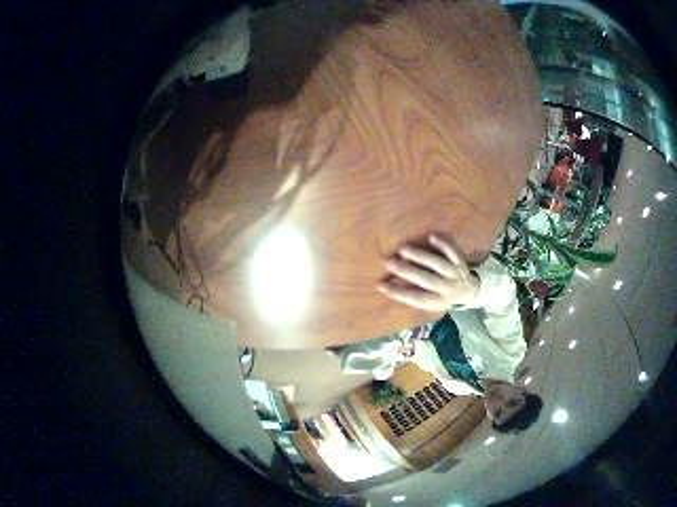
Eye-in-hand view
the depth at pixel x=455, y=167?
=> I'd estimate 6.4 in.
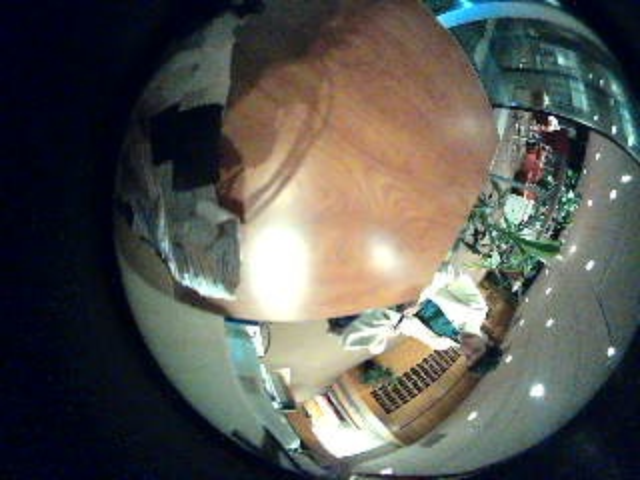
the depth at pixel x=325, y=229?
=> I'd estimate 7.4 in.
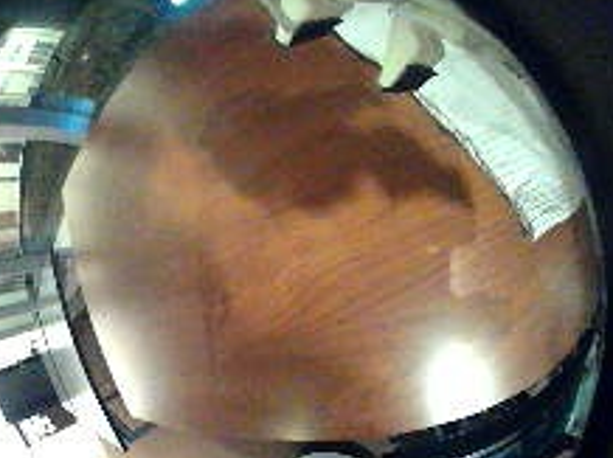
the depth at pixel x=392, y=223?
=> I'd estimate 6.3 in.
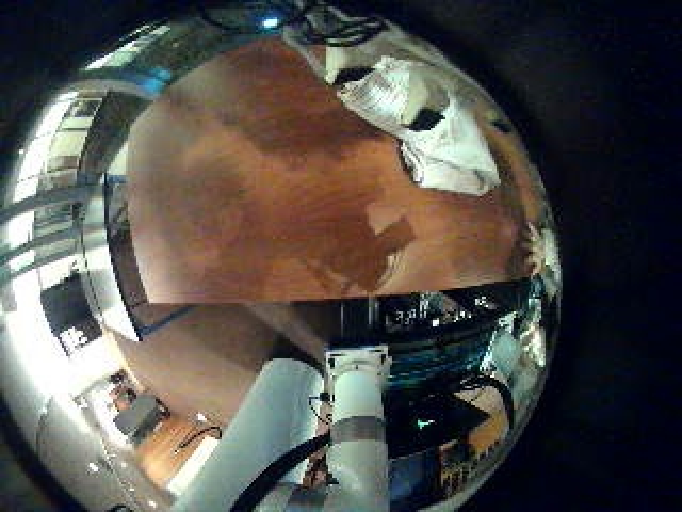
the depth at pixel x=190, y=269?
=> I'd estimate 11.5 in.
